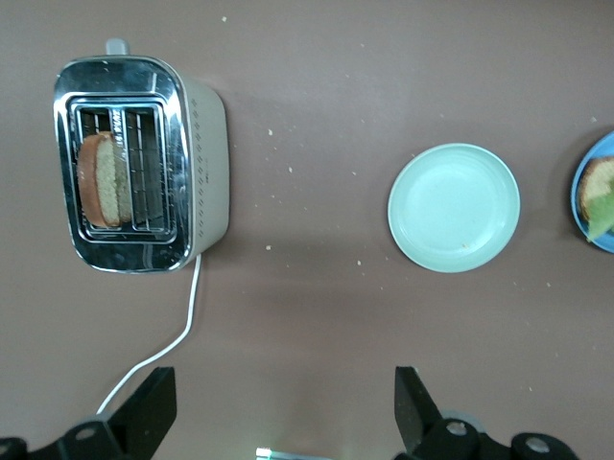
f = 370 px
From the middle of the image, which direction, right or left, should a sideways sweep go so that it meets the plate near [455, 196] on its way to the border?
right
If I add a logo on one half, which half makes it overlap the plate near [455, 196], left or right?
right
